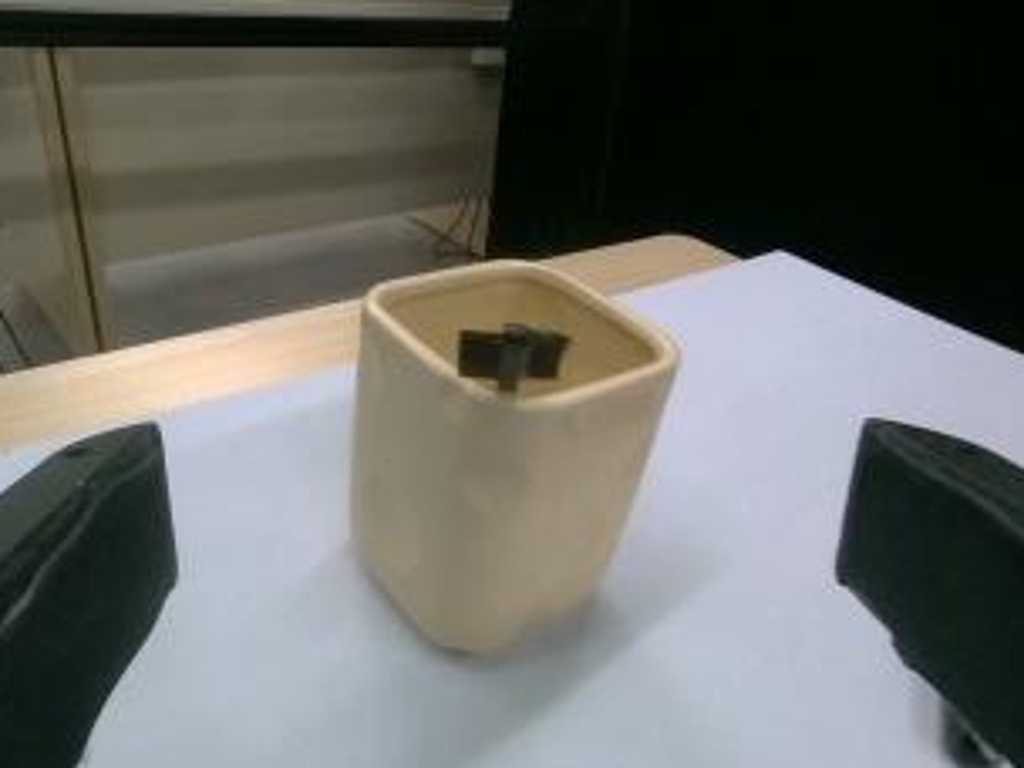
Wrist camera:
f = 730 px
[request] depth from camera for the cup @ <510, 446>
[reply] Maybe 7.7 in.
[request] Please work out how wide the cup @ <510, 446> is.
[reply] My estimate is 3.8 in.
